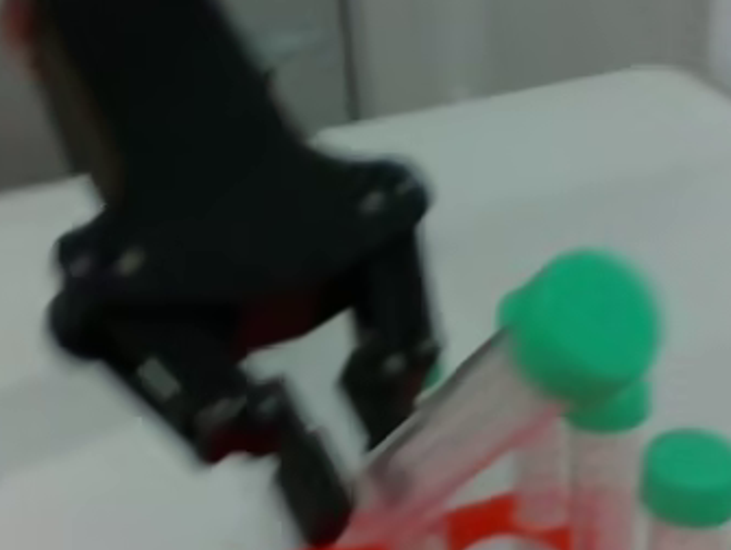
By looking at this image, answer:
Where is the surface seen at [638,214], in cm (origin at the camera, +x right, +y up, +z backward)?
(14.1, 3.1, -68.7)

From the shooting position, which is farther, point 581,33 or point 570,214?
point 581,33

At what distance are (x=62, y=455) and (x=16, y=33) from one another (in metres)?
0.25

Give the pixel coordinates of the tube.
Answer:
[472,411]

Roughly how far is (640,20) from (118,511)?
0.67 metres

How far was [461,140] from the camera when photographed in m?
0.80

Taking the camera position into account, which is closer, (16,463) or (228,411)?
(228,411)

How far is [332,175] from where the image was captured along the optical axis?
30.8 cm

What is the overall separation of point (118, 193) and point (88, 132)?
21 mm

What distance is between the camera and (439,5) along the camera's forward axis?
1374 mm

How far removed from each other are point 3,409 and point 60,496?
0.08 m

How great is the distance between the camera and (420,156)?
779 millimetres

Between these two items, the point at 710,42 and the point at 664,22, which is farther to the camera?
the point at 664,22

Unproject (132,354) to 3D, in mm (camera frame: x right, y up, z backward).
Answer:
(-50, -17, -285)

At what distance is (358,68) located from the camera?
1.69 metres

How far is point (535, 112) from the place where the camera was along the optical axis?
2.701 ft

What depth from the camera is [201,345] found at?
11.21 inches

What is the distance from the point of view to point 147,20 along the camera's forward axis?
31.9cm
